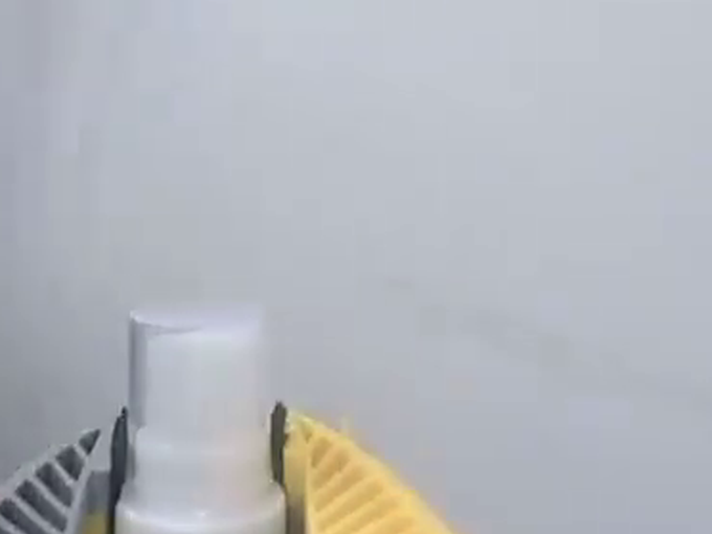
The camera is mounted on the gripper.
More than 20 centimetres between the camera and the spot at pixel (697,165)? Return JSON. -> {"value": true}
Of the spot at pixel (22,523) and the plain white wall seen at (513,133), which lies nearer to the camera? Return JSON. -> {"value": "spot at pixel (22,523)"}
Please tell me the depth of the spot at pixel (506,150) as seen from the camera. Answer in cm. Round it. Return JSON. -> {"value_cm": 49}
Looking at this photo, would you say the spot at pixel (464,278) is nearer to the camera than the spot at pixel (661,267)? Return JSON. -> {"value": false}
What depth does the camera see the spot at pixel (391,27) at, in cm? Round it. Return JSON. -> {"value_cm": 54}
